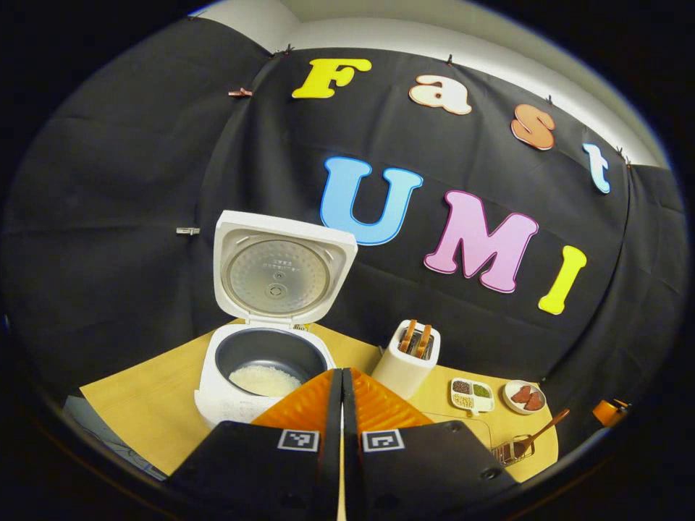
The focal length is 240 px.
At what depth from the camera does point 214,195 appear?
0.786 metres

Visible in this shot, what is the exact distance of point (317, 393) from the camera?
107 mm

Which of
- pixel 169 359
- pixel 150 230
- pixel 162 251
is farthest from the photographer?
pixel 162 251

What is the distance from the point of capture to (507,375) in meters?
0.685

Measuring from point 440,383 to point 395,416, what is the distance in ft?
2.117

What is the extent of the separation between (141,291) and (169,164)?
1.797 ft

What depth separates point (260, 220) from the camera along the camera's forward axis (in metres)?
0.348

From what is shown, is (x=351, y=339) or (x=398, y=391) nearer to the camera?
(x=398, y=391)

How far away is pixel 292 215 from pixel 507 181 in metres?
0.758

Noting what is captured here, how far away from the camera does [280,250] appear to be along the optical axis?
0.394m

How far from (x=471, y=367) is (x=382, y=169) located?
34.80 inches

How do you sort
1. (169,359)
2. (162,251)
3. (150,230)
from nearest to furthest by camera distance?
(169,359)
(150,230)
(162,251)

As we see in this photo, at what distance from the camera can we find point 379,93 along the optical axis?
2.091 ft

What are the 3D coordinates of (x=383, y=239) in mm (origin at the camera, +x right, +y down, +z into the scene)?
(116, -76, 736)

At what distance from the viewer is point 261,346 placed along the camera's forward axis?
1.436 ft

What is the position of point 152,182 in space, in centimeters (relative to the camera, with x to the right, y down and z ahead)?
(-66.8, -31.3, 54.0)

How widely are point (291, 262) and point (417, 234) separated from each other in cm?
44.9

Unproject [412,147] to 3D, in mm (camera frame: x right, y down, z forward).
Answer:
(216, -421, 659)

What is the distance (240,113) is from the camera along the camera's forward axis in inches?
28.24

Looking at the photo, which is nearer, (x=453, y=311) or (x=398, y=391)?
(x=398, y=391)

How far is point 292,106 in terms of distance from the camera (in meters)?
0.721

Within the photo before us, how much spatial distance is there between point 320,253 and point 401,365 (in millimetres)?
323
